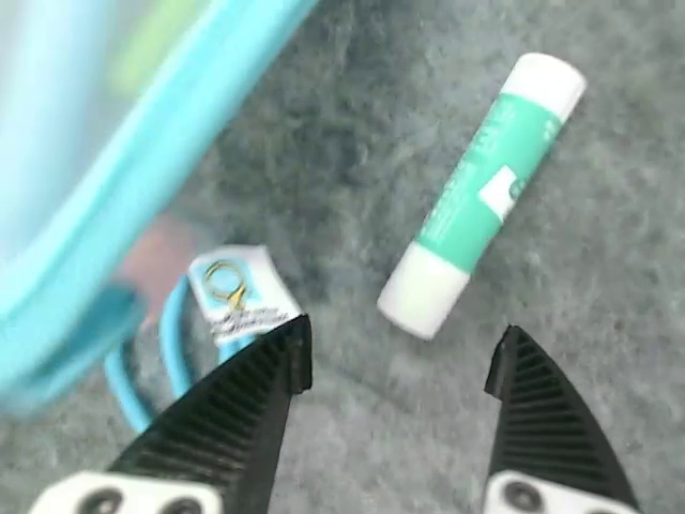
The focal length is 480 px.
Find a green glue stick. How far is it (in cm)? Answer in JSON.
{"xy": [543, 88], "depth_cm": 13.0}
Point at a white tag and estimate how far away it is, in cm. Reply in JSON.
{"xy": [243, 297], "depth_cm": 14.7}
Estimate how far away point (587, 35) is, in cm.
14.4
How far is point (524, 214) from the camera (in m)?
0.152
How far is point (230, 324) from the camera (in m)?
0.148
